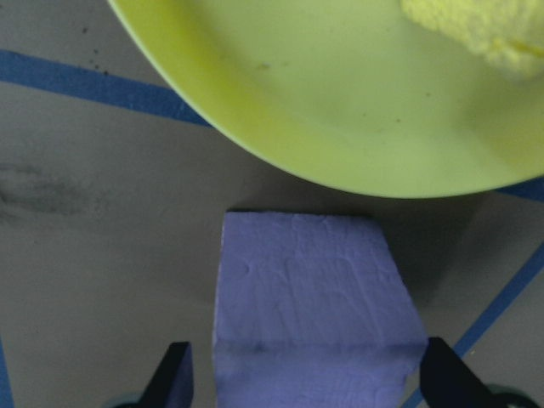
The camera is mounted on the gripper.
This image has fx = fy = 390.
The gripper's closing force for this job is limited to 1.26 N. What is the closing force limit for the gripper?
The closing force limit is 1.26 N.
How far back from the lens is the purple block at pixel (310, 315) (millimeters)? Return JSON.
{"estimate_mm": 115}
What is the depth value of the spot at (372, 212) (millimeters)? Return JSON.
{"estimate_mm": 157}
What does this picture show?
A purple block sits between dark gripper fingertips on a grey surface, near a yellow-green dish with a yellow object in it.
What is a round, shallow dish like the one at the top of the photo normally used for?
Holding or serving food
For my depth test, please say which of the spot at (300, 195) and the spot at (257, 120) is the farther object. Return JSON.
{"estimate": "spot at (300, 195)"}
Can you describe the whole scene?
A camera looks down at a grey surface marked with blue lines, with a purple block near the bottom between two dark gripper fingertips. Above it is part of a round yellow-green dish, with a pale yellow object inside at the upper right.
